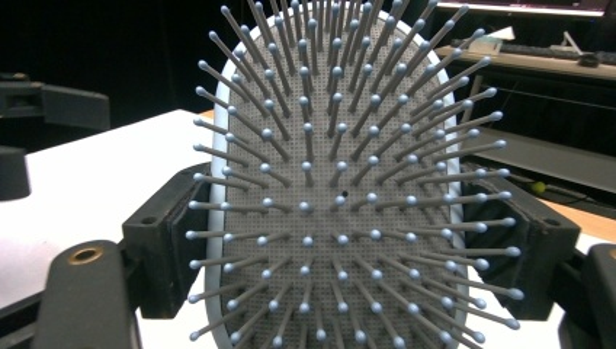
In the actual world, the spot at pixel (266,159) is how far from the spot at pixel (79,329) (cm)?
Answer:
5.1 cm
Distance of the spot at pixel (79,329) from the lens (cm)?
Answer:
4.5 cm
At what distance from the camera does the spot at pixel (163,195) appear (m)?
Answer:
0.077 m
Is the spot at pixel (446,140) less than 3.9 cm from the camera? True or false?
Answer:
false
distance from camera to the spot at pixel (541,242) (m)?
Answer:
0.066 m
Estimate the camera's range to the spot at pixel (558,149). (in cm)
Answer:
138.3 cm
